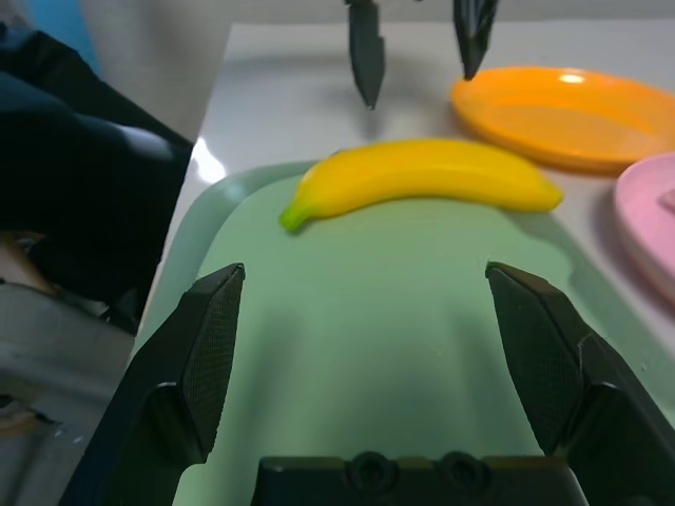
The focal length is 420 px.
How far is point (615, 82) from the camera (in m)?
0.384
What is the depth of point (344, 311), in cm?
18.7
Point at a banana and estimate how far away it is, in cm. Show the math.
Pixel: (357, 178)
Opposite edges: (296, 189), (539, 170)
Size in pixels = sqrt((539 - 296)^2 + (189 - 170)^2) = 244 px
Physical size: about 14.3 cm
Depth = focal length * physical size / size in pixels = 420 * 14.3 / 244 = 24.6 cm
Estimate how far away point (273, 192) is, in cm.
26.3
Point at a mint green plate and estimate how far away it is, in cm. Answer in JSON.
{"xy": [369, 345], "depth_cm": 17.2}
